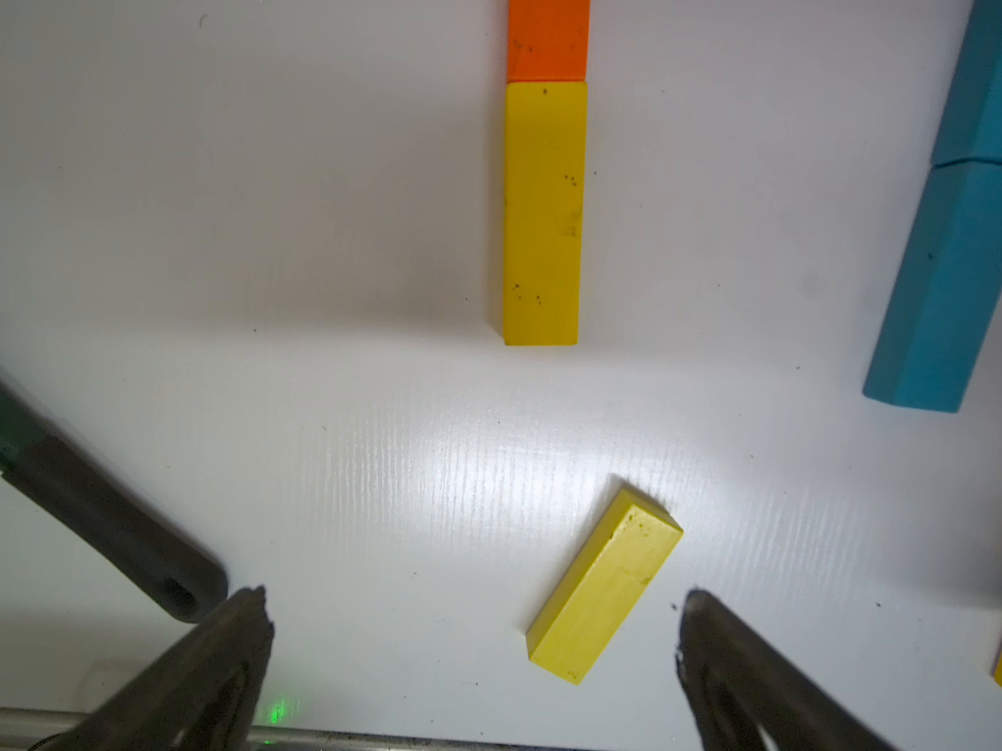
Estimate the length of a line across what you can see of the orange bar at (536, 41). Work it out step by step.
Physical size ≈ 2.9 cm
Endpoints: (507, 41), (588, 41)
Size in pixels = 588 - 507 = 81 px
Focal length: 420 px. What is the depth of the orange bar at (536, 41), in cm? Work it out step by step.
Depth = focal length × physical size / size in pixels = 420 × 2.9 / 81 = 15.0 cm
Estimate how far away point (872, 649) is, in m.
0.214
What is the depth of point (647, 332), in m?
0.183
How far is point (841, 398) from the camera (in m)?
0.188
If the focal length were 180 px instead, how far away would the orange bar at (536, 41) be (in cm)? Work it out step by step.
Depth = focal length × physical size / size in pixels = 180 × 2.9 / 81 = 6.4 cm
